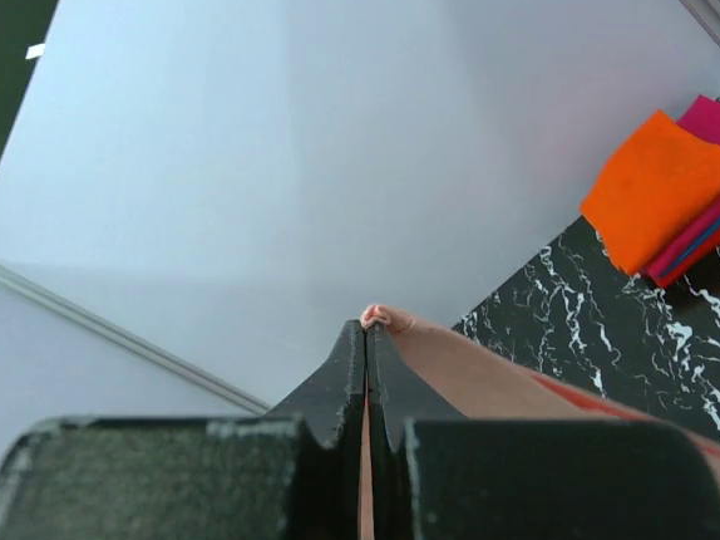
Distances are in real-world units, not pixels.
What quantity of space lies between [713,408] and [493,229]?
1.622ft

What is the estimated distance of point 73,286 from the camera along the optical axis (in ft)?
3.56

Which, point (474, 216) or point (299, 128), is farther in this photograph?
point (474, 216)

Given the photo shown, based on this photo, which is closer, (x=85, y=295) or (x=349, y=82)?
(x=349, y=82)

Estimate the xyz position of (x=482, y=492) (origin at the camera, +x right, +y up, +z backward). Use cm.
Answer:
(0.8, -1.4, -3.1)

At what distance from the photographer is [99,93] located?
84.3cm

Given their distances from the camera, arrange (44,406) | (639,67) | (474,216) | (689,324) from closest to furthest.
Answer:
(689,324) → (639,67) → (474,216) → (44,406)

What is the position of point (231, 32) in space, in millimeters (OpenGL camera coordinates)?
(-203, 376, -776)

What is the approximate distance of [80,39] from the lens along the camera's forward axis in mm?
795

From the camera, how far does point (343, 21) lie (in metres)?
0.76

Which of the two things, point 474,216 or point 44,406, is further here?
point 44,406

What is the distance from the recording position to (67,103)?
2.811 feet

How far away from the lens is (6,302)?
1099mm

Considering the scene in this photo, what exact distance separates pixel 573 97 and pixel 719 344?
0.45 m

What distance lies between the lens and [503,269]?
1.00 metres

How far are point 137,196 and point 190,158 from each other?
14.2 cm

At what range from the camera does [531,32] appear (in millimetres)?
747

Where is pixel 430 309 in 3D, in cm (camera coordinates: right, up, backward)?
(15.5, -8.6, -106.8)

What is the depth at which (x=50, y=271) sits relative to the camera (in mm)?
1066

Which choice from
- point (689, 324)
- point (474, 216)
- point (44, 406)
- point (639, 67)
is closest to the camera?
point (689, 324)

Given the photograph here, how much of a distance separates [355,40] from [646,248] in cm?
52.7

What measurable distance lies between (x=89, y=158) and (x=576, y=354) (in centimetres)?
91.2

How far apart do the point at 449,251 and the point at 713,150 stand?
0.47 meters
